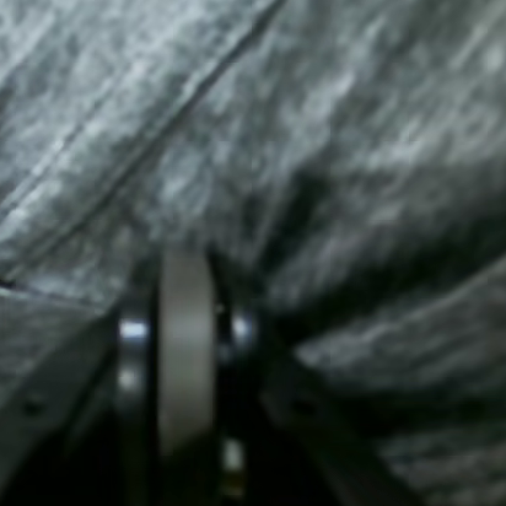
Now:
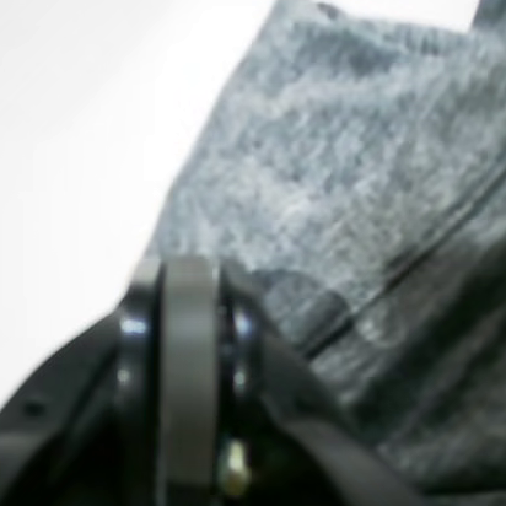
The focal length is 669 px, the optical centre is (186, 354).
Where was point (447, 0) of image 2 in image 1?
out of view
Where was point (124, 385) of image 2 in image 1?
on the gripper
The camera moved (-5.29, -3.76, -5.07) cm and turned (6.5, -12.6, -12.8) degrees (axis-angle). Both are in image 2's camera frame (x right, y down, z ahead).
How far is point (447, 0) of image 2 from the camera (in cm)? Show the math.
Match in image 1: out of view, so can't triangulate
Depth ≈ 16.5 cm
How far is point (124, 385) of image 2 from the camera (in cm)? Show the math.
Match in image 1: it moves with the camera, so can't triangulate
Depth ≈ 9.5 cm
